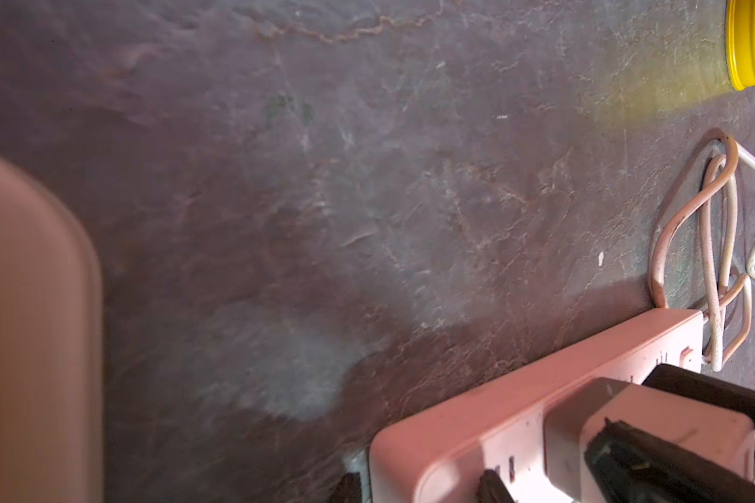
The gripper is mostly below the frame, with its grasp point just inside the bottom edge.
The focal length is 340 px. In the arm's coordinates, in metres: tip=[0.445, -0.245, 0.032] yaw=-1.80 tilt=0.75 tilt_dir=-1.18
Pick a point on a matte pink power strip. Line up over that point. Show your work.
Matte pink power strip: at (481, 431)
Going straight down, the gripper lands at: (419, 488)
Error right in the image ≈ 0.016 m
Error up in the image ≈ 0.014 m
Image right, in the arm's axes = (cos(yaw), sin(yaw)) = (cos(-1.80), sin(-1.80)) = (-0.227, -0.974)
Image up, in the arm's axes = (-sin(yaw), cos(yaw)) = (0.974, -0.227)
Move = error right × image right + error up × image up = 0.016 × (-0.227, -0.974) + 0.014 × (0.974, -0.227) = (0.010, -0.019) m
Target = tip + move = (0.445, -0.245) + (0.010, -0.019) = (0.455, -0.264) m
Distance to move = √(0.010² + (-0.019)²) = 0.021 m
Lined up before the move (within 0.02 m)? 0.021 ≥ 0.02, so no
